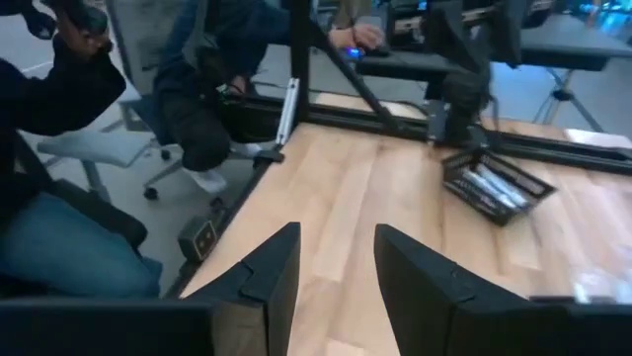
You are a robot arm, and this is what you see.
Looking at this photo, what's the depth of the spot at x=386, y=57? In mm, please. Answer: around 1126 mm
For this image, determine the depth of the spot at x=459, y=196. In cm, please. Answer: around 56.9 cm
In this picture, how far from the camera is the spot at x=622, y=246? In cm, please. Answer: around 49.2 cm
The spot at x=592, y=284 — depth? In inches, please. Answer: around 17.3 in
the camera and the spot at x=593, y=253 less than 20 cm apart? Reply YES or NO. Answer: NO
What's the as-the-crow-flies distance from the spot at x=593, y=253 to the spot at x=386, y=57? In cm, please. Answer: around 85.8 cm
